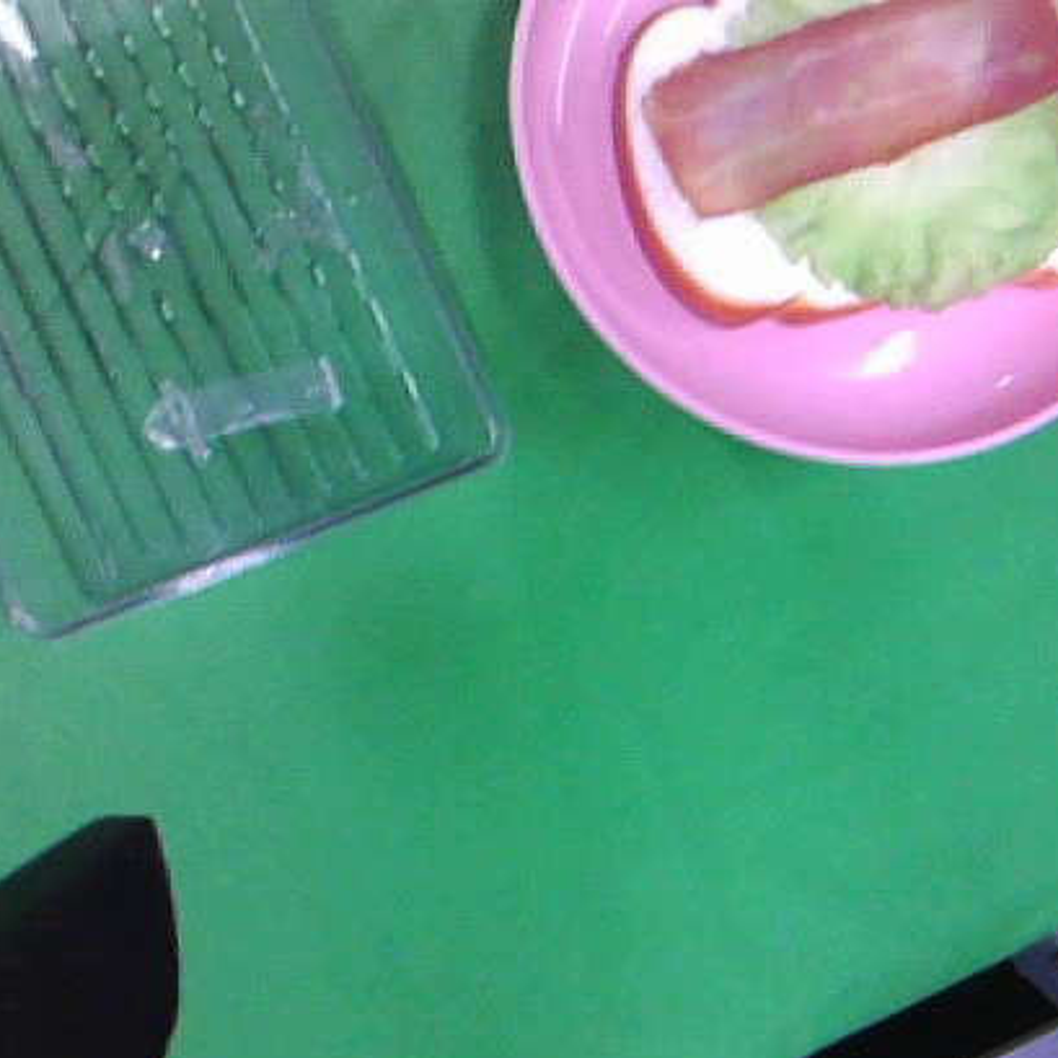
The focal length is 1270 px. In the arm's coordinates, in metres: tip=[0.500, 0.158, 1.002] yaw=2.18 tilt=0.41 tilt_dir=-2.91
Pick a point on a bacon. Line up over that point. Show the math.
Bacon: pixel (867, 84)
Spot straight below the gripper: (478, 678)
Offset right in the image ≈ 0.109 m
Offset up in the image ≈ 0.177 m
Image right, in the arm's axes = (cos(yaw), sin(yaw)) = (cos(2.18), sin(2.18)) = (-0.572, 0.820)
Image up, in the arm's axes = (-sin(yaw), cos(yaw)) = (-0.820, -0.572)
Move = offset right × image right + offset up × image up = 0.109 × (-0.572, 0.820) + 0.177 × (-0.820, -0.572) = (-0.207, -0.012) m
Target = tip + move = (0.500, 0.158) + (-0.207, -0.012) = (0.293, 0.146) m
Distance to move = √((-0.207)² + (-0.012)²) = 0.207 m
Lined up already (within 0.02 m)? 0.207 ≥ 0.02, so no
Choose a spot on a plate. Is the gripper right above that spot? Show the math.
Plate: pixel (875, 386)
Spot straight below the gripper: (478, 678)
Offset right in the image ≈ 0.121 m
Offset up in the image ≈ 0.091 m
Image right, in the arm's axes = (cos(yaw), sin(yaw)) = (cos(2.18), sin(2.18)) = (-0.572, 0.820)
Image up, in the arm's axes = (-sin(yaw), cos(yaw)) = (-0.820, -0.572)
Move = offset right × image right + offset up × image up = 0.121 × (-0.572, 0.820) + 0.091 × (-0.820, -0.572) = (-0.144, 0.047) m
Target = tip + move = (0.500, 0.158) + (-0.144, 0.047) = (0.356, 0.205) m
Distance to move = √((-0.144)² + 0.047²) = 0.151 m
Lined up (within 0.02 m)? 0.151 ≥ 0.02, so no
